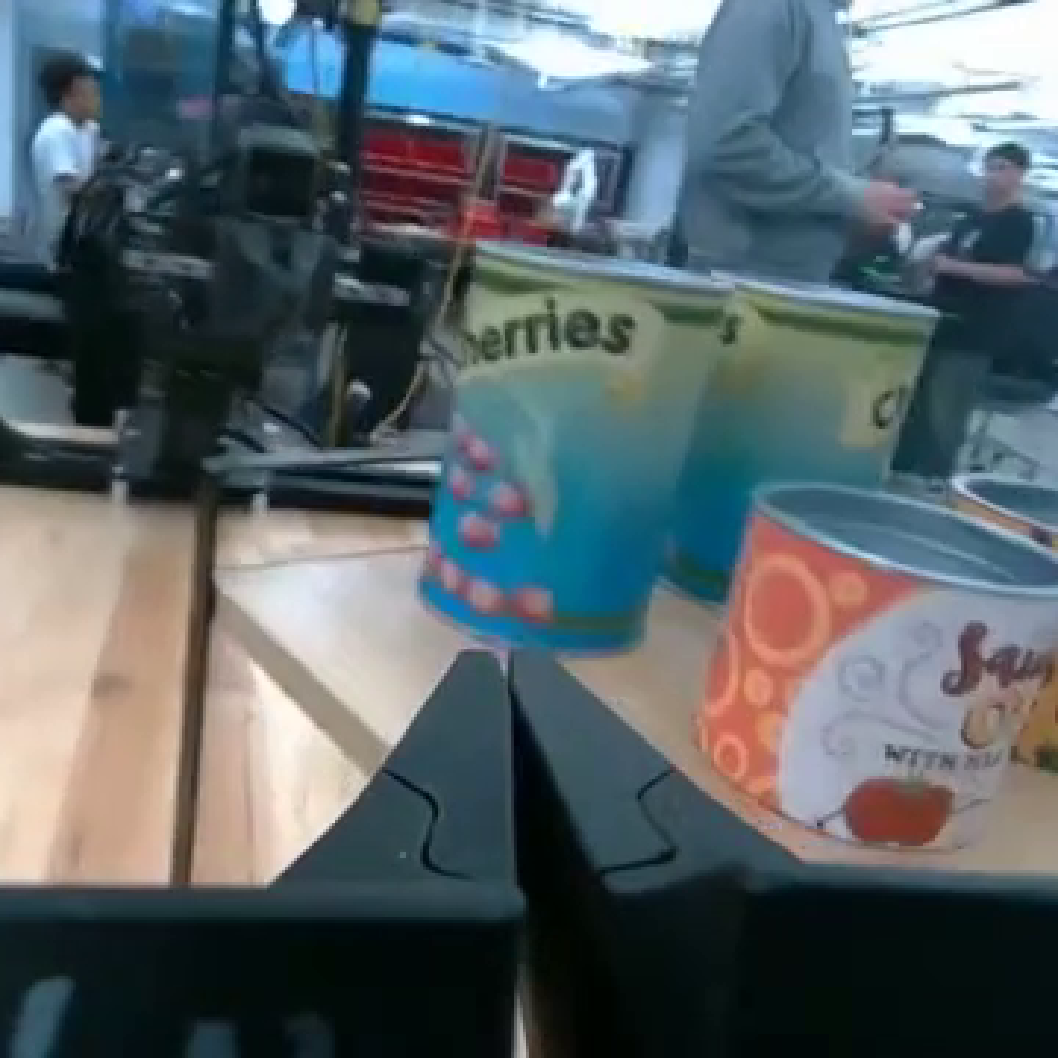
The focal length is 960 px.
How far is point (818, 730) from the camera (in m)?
0.185
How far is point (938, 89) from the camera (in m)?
4.673
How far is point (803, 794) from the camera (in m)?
0.189
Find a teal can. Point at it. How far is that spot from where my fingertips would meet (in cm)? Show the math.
Where the fingertips would meet: at (495, 705), depth ~ 10.9 cm
Teal can: at (595, 327), depth ~ 22.1 cm
Forward = object depth - fingertip depth = 22.1 - 10.9 = 11.2 cm
Right of the fingertips ~ 3.4 cm
Down from the fingertips ~ -6.8 cm
Distance = sqrt(forward**2 + right**2 + down**2) = sqrt(11.2**2 + 3.4**2 + (-6.8)**2) = 13.5 cm
